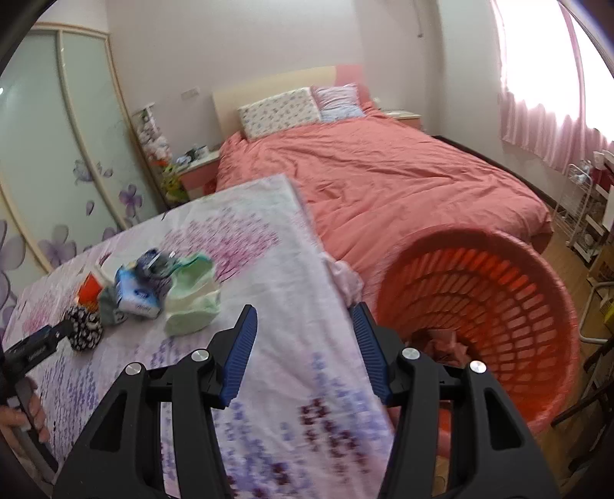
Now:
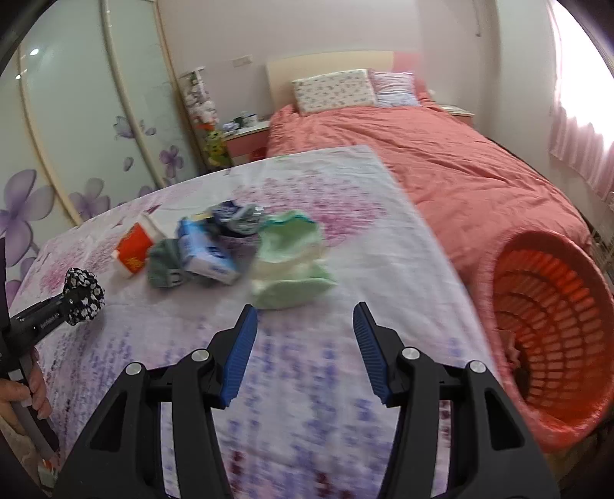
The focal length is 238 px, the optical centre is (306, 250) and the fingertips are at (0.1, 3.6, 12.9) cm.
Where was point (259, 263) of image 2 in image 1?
[168, 300]
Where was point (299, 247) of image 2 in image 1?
[198, 283]
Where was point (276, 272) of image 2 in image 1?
[181, 306]
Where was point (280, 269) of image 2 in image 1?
[183, 303]
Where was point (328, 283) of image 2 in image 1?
[213, 313]
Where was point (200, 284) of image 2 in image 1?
[135, 319]
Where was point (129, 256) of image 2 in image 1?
[87, 300]
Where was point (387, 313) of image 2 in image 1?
[262, 332]
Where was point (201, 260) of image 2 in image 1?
[128, 302]
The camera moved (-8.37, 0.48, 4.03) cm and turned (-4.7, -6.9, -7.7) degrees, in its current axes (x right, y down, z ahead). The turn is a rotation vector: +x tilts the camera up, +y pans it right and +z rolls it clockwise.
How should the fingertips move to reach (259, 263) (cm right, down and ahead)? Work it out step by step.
In image 1: (168, 300)
Lens distortion: too large to triangulate
Depth: about 19.5 cm
Right of the camera = (x - centre x) * depth / focal length = (259 - 306) * 19.5 / 238 = -3.9 cm
Down from the camera = (y - centre y) * depth / focal length = (263 - 250) * 19.5 / 238 = 1.1 cm
Offset = (right, down, depth) - fingertips = (-3.9, 1.1, 19.5) - (0.1, 3.6, 12.9) = (-4.0, -2.5, 6.6) cm
Is that point where the fingertips would close? no
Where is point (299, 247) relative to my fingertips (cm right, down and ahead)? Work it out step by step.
In image 1: (198, 283)
Lens distortion: too large to triangulate
Depth: about 20.9 cm
Right of the camera = (x - centre x) * depth / focal length = (299 - 306) * 20.9 / 238 = -0.6 cm
Down from the camera = (y - centre y) * depth / focal length = (247 - 250) * 20.9 / 238 = -0.3 cm
Offset = (right, down, depth) - fingertips = (-0.6, -0.3, 20.9) - (0.1, 3.6, 12.9) = (-0.7, -3.9, 8.0) cm
Is that point where the fingertips would close? no
